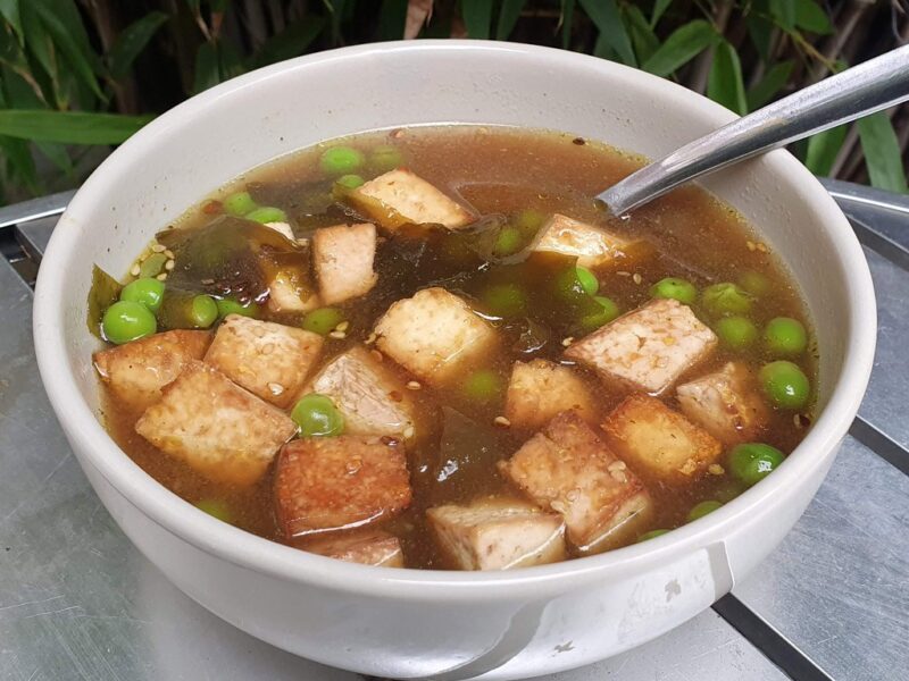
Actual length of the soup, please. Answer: 141 mm
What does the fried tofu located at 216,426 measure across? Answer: 24 mm
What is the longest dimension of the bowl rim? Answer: 130 mm
